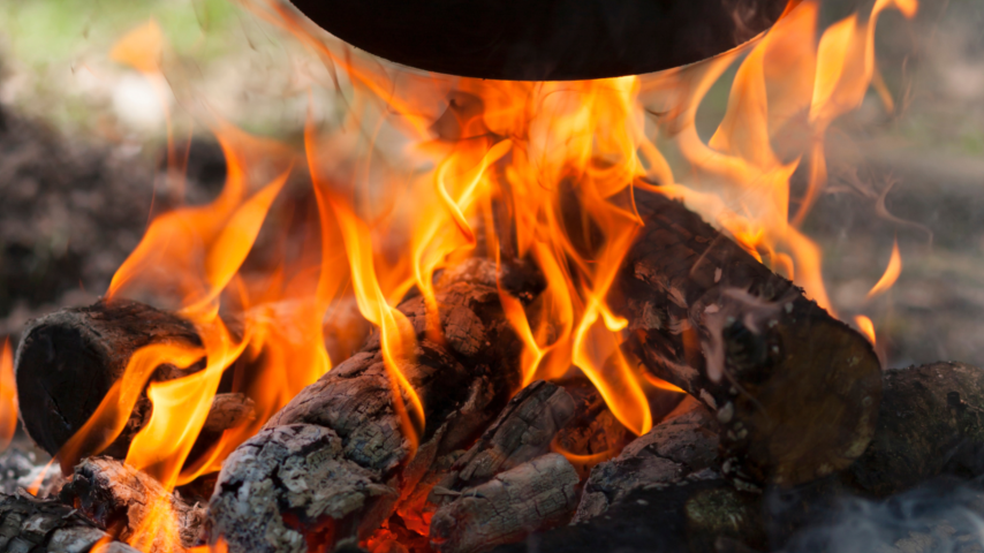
width of the charred log at pixel <105, 354> in scene (inches) = 3.3
the split log at pixel <748, 349> depth from viewpoint (inches) = 17.8
